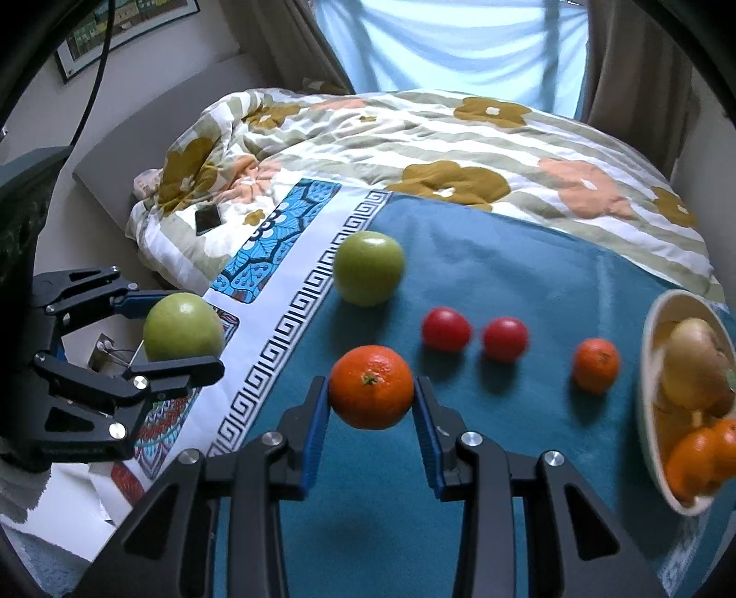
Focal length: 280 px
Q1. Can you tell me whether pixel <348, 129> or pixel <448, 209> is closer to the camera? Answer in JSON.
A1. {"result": "pixel <448, 209>"}

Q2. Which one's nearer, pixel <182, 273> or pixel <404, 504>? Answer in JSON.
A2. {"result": "pixel <404, 504>"}

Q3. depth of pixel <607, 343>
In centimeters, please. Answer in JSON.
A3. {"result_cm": 14.3}

